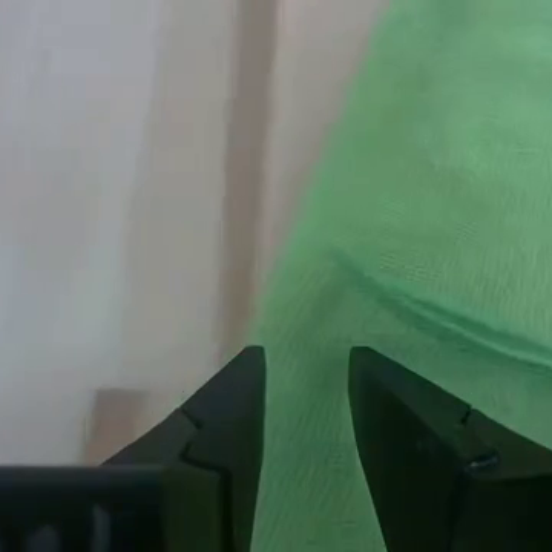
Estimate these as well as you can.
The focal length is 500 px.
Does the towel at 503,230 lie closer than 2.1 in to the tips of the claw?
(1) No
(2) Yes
(1)
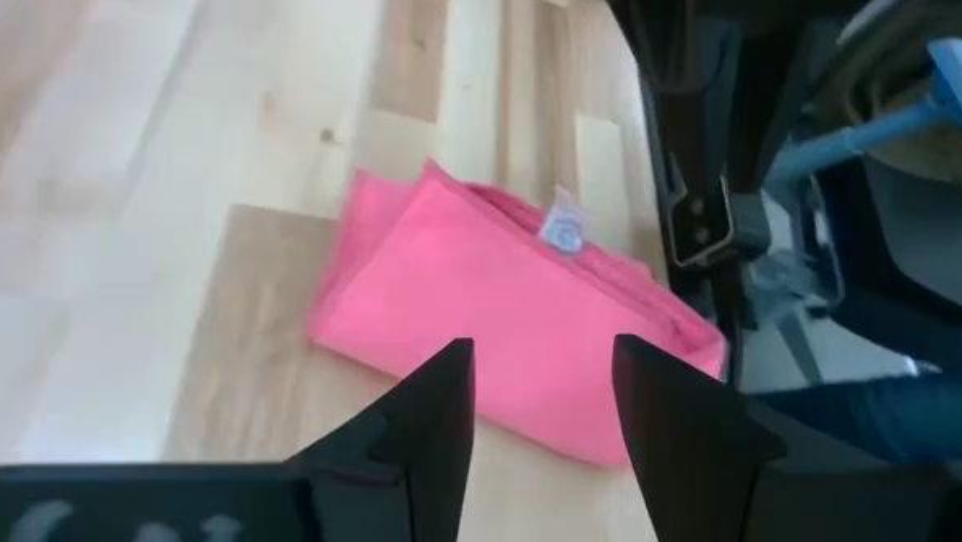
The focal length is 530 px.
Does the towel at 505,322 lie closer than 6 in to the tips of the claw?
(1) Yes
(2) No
(1)
